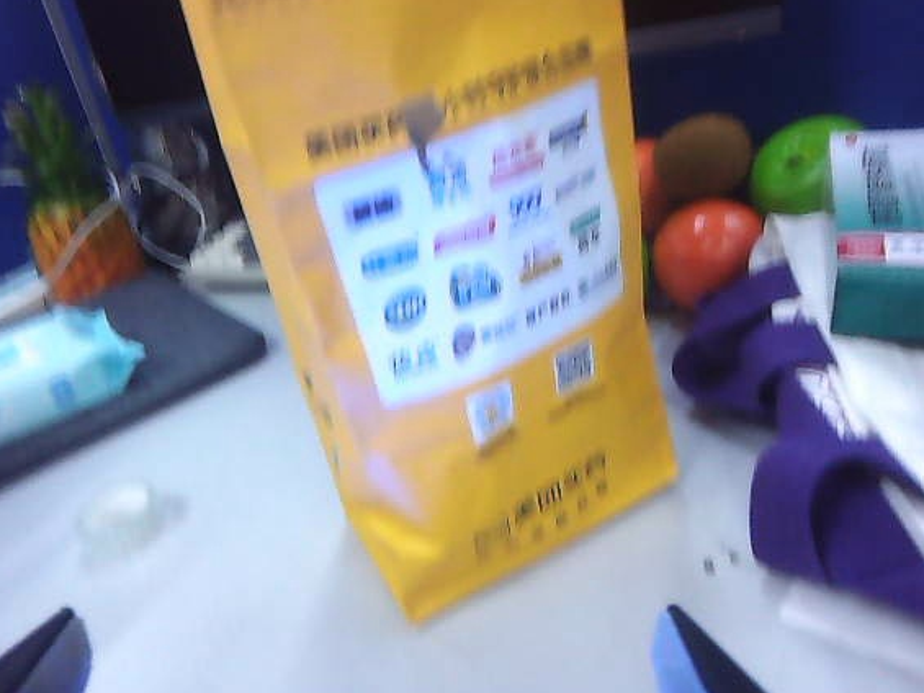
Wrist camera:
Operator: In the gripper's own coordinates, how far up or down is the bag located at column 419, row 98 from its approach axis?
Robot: It's 0.022 m up.
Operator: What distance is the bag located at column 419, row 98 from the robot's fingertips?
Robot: I estimate 0.173 m.
